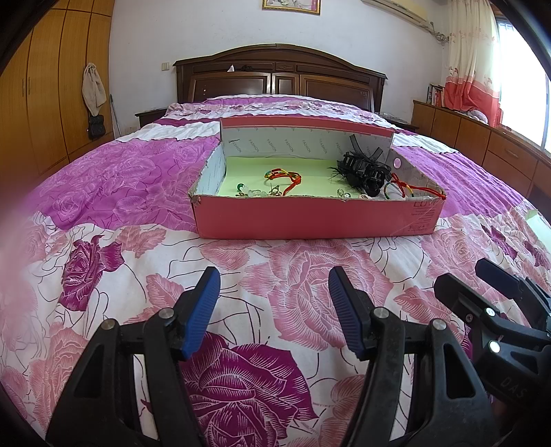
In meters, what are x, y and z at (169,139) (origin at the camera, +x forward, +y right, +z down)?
(0.502, -0.281, -0.220)

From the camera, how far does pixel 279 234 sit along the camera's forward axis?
18.8cm

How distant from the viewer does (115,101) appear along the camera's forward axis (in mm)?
1547

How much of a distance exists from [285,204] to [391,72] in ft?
7.933

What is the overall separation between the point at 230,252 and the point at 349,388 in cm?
13.7

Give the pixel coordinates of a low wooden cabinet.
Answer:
[482, 137]

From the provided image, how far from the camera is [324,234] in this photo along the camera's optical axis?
7.47 inches

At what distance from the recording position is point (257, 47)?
4.690 ft

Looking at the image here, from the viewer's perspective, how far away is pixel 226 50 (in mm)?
1442

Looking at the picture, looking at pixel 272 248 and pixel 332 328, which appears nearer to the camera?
pixel 332 328

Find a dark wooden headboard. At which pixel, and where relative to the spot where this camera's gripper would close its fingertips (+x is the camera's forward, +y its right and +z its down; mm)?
(279, 77), offset (1443, 67, -1303)

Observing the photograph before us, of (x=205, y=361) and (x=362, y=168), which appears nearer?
(x=205, y=361)

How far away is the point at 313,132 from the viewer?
0.285m

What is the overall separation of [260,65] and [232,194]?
187.6cm

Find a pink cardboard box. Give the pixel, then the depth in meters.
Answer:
[310, 216], 0.174 meters

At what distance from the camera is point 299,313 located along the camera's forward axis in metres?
0.130

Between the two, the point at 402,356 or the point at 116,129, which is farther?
the point at 116,129

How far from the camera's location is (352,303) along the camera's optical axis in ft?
0.263

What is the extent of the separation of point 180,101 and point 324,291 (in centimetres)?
212.8

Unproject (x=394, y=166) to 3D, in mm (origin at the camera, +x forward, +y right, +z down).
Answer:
(292, 198, -85)
